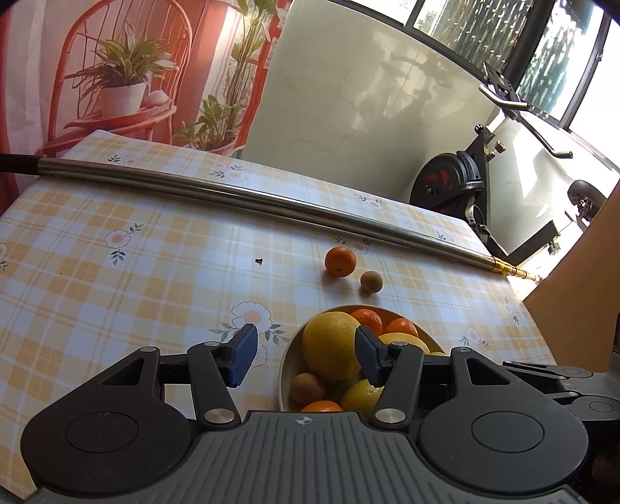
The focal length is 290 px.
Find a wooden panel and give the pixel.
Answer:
(581,287)

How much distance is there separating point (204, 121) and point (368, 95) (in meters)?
0.844

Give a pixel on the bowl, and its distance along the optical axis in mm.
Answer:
(285, 368), 216 mm

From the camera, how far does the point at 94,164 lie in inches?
12.39

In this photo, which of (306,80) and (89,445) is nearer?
(89,445)

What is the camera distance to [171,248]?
0.978 feet

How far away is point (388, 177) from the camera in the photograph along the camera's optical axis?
5.285 ft

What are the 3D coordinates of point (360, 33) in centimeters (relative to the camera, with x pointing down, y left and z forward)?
(-107.5, -26.5, 103.1)

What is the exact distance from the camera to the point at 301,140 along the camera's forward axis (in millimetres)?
1405

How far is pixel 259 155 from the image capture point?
1424 millimetres

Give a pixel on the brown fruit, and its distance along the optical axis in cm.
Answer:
(371, 281), 34.4 cm

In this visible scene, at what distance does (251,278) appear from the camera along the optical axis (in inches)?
12.11

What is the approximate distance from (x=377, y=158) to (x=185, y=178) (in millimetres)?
1382

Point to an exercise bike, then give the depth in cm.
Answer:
(461, 182), 116.0 cm

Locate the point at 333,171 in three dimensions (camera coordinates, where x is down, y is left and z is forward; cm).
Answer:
(-50.2, -16.4, 155.8)

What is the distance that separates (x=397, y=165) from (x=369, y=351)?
1.646m

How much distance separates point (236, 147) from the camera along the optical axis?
1182 millimetres

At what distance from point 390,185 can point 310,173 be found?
0.492 meters

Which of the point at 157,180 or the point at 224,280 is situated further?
the point at 157,180

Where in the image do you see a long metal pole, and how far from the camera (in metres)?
(233, 192), 0.372 metres

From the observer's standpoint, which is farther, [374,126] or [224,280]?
[374,126]

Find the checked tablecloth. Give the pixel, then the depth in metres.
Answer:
[116,279], 0.243 metres

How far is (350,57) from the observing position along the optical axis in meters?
1.119
